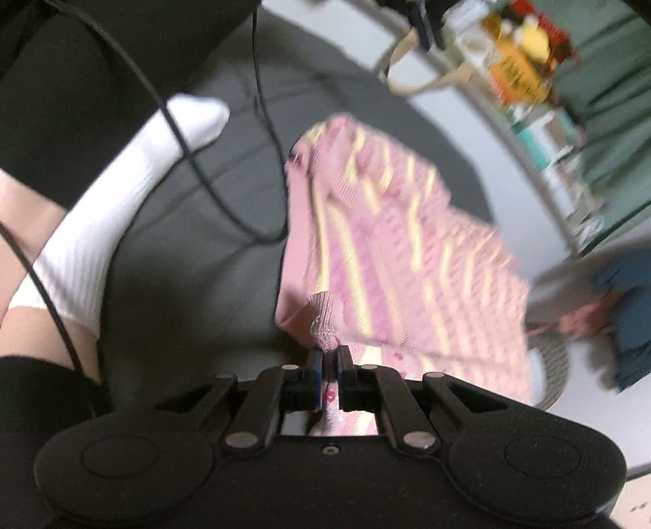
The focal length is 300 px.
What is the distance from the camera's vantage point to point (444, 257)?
377 millimetres

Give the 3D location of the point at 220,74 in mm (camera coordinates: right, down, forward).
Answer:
(-127, -238, 271)

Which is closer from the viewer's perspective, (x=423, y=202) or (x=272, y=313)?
(x=272, y=313)

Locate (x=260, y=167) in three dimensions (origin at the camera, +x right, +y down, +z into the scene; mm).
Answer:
(-66, -106, 262)

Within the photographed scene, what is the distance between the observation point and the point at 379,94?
1.642ft

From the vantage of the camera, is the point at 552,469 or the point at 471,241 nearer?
the point at 552,469

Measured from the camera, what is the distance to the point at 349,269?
266 mm

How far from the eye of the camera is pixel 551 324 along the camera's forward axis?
1.11 m

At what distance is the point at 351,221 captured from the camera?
11.68 inches

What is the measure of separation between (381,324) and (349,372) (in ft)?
0.56

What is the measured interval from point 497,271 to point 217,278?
458 millimetres

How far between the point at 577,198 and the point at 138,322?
1.29 meters

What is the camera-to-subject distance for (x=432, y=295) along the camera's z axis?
0.34 meters

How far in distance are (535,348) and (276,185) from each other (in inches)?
60.35

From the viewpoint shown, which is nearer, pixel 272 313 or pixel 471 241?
pixel 272 313

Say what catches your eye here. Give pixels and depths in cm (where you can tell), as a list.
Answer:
- grey sheet (195,293): 18.7 cm
- black cable (221,200)
- white sock (122,195)

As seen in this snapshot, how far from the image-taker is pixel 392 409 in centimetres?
6.9

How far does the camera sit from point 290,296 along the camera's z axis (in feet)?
0.73
